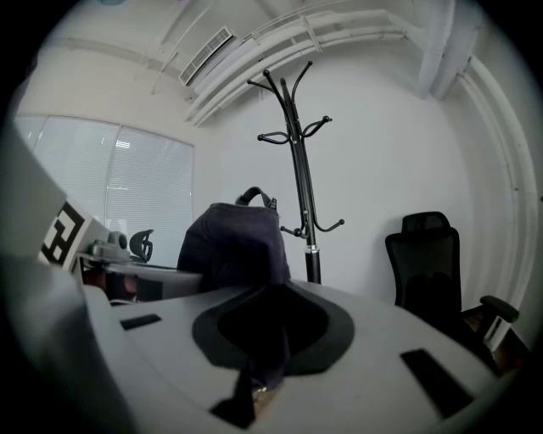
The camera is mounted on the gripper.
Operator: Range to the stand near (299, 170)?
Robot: 40.6cm
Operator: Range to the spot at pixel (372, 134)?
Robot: 74.3cm
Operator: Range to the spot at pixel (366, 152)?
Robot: 78.2cm
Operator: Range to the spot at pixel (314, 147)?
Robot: 99.8cm
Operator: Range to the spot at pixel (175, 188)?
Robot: 143.6cm
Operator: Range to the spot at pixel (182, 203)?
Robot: 150.1cm
